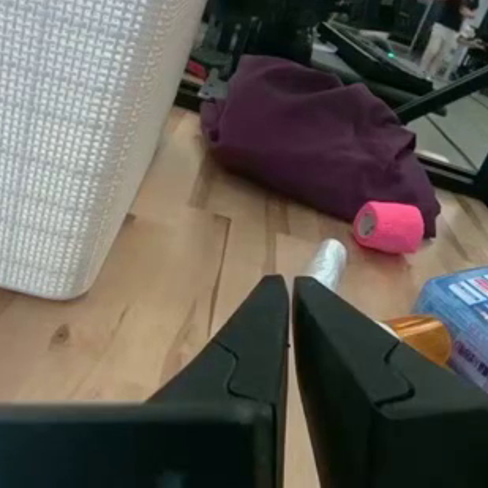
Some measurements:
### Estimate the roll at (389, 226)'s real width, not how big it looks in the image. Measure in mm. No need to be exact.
67 mm.

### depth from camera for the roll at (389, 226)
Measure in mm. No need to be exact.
484 mm.

